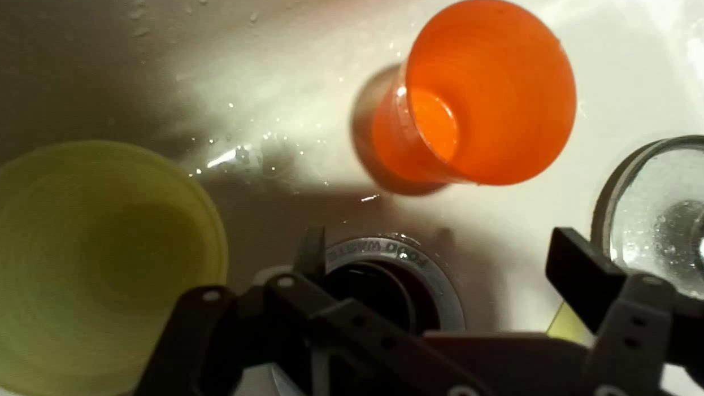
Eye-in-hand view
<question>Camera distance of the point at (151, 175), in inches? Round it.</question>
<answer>Around 6 inches.</answer>
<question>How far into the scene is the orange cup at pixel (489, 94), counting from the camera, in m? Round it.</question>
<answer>Estimated at 0.22 metres.</answer>
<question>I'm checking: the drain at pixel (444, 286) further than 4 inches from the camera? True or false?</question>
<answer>true</answer>
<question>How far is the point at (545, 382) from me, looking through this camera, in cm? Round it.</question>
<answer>The camera is 8 centimetres from the point at (545, 382).</answer>
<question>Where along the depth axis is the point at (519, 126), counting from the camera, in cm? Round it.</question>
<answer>It's roughly 20 centimetres from the lens.</answer>
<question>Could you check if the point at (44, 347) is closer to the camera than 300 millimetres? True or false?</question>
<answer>true</answer>
